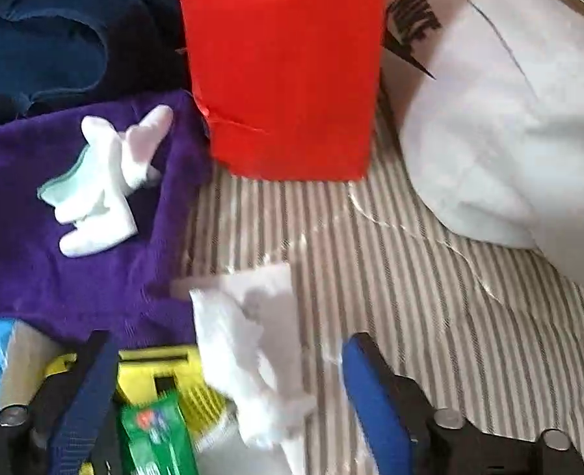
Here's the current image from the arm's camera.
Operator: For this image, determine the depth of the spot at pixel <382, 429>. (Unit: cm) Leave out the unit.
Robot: 8.5
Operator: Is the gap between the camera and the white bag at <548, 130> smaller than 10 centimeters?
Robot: no
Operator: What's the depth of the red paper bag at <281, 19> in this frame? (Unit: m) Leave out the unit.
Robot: 0.185
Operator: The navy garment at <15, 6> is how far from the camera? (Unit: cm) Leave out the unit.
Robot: 24.1
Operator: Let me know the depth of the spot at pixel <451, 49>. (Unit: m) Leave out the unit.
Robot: 0.221
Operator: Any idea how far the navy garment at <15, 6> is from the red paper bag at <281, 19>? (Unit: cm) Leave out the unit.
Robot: 25.2
